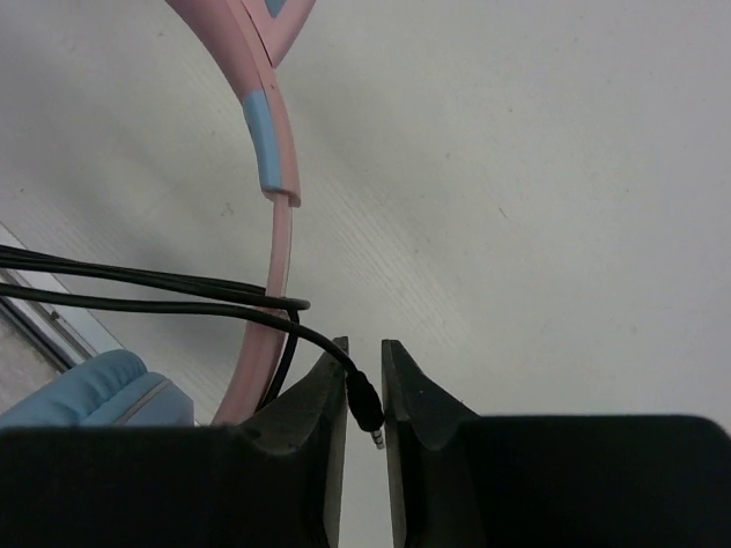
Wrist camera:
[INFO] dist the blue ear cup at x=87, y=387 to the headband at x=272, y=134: 7 centimeters
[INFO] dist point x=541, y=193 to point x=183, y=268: 28 centimeters
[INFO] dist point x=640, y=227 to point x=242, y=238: 32 centimeters
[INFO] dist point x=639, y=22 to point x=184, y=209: 40 centimeters
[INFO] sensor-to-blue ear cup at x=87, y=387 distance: 10 centimeters
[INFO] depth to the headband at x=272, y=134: 10 centimeters
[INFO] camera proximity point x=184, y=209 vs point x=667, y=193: point x=184, y=209
